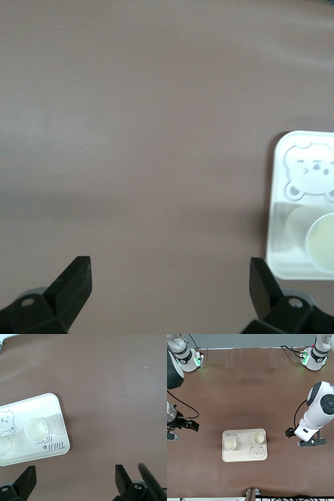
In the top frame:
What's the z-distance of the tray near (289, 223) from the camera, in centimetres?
37.4 cm

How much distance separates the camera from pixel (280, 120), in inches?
15.0 in

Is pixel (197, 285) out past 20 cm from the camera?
yes

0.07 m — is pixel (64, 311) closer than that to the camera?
no

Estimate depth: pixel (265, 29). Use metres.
0.375 m

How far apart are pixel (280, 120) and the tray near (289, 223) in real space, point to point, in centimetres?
15.0 cm

